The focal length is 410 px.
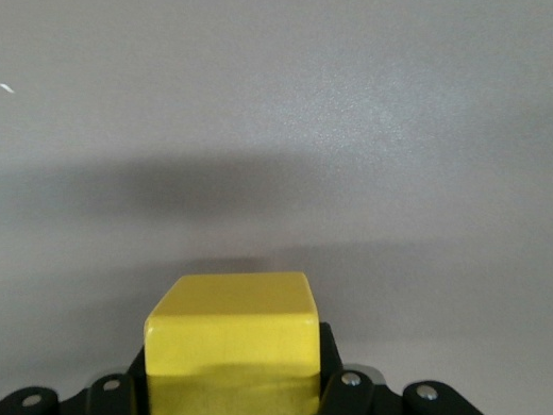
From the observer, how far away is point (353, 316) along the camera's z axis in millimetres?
211

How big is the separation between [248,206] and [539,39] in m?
0.162

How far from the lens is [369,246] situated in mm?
207

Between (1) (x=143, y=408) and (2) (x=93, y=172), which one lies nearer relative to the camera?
(1) (x=143, y=408)

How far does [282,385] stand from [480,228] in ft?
0.463

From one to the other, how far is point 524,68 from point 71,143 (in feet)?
0.736

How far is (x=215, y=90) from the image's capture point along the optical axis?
19.8 cm

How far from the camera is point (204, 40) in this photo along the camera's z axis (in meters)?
0.195

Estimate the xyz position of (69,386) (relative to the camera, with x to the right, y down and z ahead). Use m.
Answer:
(-0.108, 0.093, 0.214)

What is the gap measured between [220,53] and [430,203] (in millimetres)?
126

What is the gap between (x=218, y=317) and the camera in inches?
4.49

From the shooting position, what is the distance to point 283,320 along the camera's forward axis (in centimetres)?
11.3

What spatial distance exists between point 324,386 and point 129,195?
0.133 meters

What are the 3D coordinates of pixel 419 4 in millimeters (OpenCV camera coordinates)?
(68, -97, 194)

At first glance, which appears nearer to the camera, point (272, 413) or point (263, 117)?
point (272, 413)

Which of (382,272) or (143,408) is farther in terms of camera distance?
(382,272)

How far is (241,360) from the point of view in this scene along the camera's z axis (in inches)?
4.46

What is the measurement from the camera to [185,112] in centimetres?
19.9

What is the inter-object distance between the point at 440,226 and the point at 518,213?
39 mm

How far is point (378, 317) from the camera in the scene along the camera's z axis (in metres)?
0.211

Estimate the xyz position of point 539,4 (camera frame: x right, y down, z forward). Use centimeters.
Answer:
(12.6, -9.7, 19.4)
